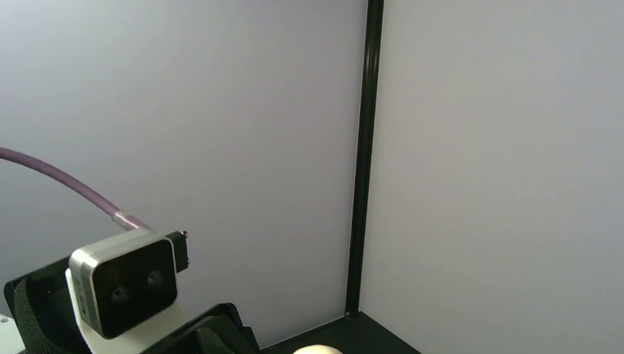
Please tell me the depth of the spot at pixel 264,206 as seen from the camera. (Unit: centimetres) I'd estimate 81.2 centimetres.
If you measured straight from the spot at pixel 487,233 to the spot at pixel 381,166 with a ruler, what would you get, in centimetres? ~31.0 centimetres
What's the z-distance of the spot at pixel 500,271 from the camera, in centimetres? About 67.7 centimetres.
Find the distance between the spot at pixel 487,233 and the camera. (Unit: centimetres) I'd estimate 69.2 centimetres.
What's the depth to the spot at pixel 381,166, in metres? Looks like 0.911 metres.
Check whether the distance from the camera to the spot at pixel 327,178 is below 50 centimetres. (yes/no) No
